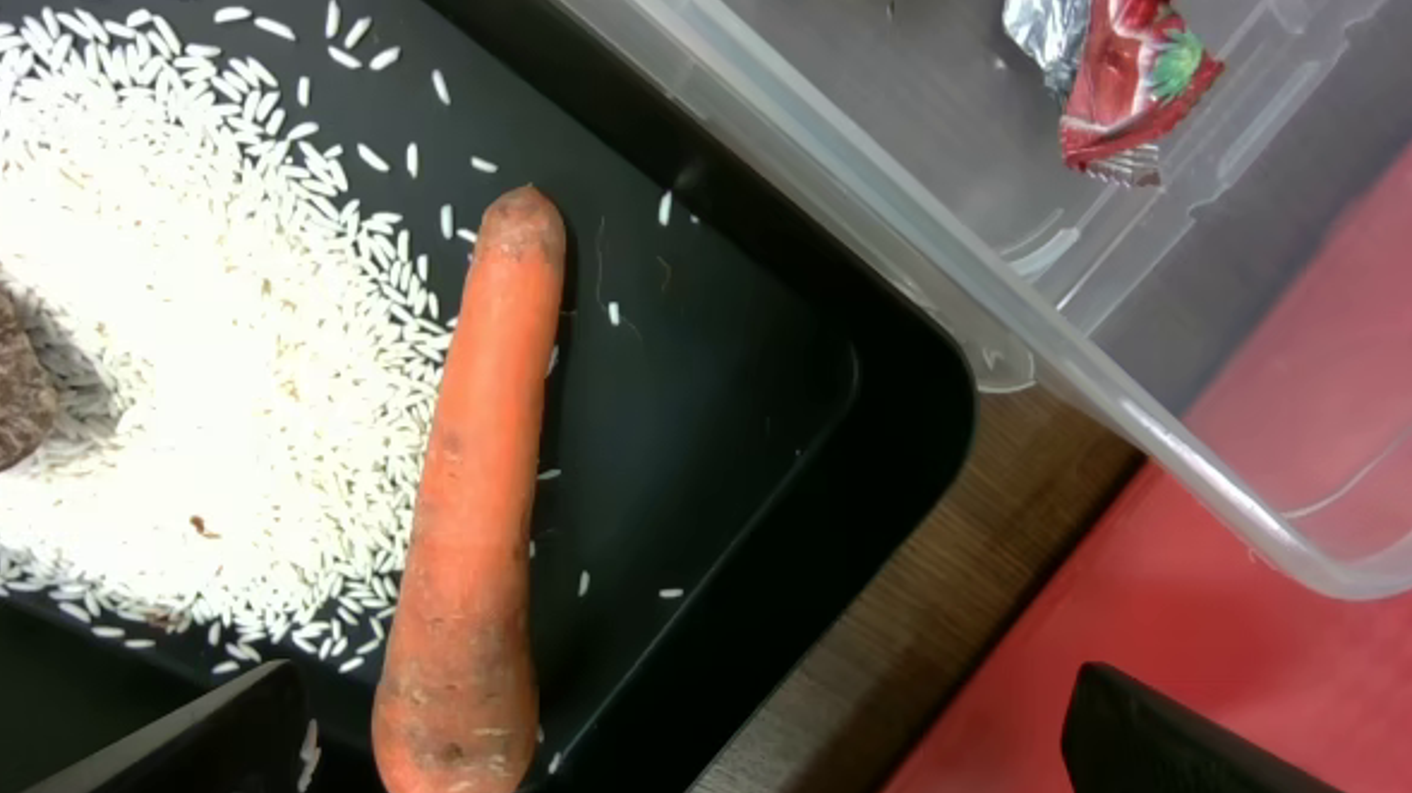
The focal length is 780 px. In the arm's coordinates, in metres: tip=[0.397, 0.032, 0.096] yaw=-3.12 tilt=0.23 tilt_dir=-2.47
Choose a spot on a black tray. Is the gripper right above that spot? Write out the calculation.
Black tray: pixel (765, 410)
Where the gripper would land: (615, 434)
Offset right in the picture ≈ 0.038 m
Offset up in the picture ≈ 0.004 m
Picture right, in the arm's axes = (cos(yaw), sin(yaw)) = (cos(-3.12), sin(-3.12)) = (-1.000, -0.022)
Picture up, in the arm's axes = (-sin(yaw), cos(yaw)) = (0.022, -1.000)
Move = offset right * picture right + offset up * picture up = 0.038 * (-1.000, -0.022) + 0.004 * (0.022, -1.000) = (-0.038, -0.005) m
Goal = tip + move = (0.397, 0.032) + (-0.038, -0.005) = (0.359, 0.027) m
Length of the move = sqrt((-0.038)^2 + (-0.005)^2) = 0.038 m
Lined up (within 0.02 m)? 0.038 >= 0.02, so no
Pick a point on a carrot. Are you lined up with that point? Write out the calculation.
Carrot: pixel (456, 703)
Where the gripper would land: (615, 434)
Offset right in the picture ≈ -0.039 m
Offset up in the picture ≈ -0.049 m
Picture right, in the arm's axes = (cos(yaw), sin(yaw)) = (cos(-3.12), sin(-3.12)) = (-1.000, -0.022)
Picture up, in the arm's axes = (-sin(yaw), cos(yaw)) = (0.022, -1.000)
Move = offset right * picture right + offset up * picture up = -0.039 * (-1.000, -0.022) + (-0.049) * (0.022, -1.000) = (0.038, 0.050) m
Goal = tip + move = (0.397, 0.032) + (0.038, 0.050) = (0.435, 0.082) m
Length of the move = sqrt(0.038^2 + 0.050^2) = 0.063 m
Lined up (within 0.02 m)? 0.063 >= 0.02, so no
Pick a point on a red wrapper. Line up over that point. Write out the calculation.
Red wrapper: pixel (1149, 70)
Where the gripper would land: (615, 434)
Offset right in the picture ≈ 0.107 m
Offset up in the picture ≈ 0.083 m
Picture right, in the arm's axes = (cos(yaw), sin(yaw)) = (cos(-3.12), sin(-3.12)) = (-1.000, -0.022)
Picture up, in the arm's axes = (-sin(yaw), cos(yaw)) = (0.022, -1.000)
Move = offset right * picture right + offset up * picture up = 0.107 * (-1.000, -0.022) + 0.083 * (0.022, -1.000) = (-0.105, -0.085) m
Goal = tip + move = (0.397, 0.032) + (-0.105, -0.085) = (0.292, -0.053) m
Length of the move = sqrt((-0.105)^2 + (-0.085)^2) = 0.135 m
Already lined up (within 0.02 m)? 0.135 >= 0.02, so no
